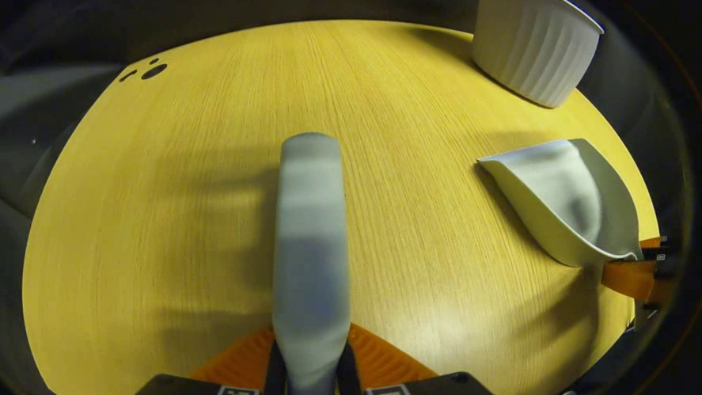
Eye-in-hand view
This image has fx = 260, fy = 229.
The wooden desktop at (177, 222) and the small broom at (310, 238): which of them is farther from the lens? Reply in plain English.
=> It's the wooden desktop.
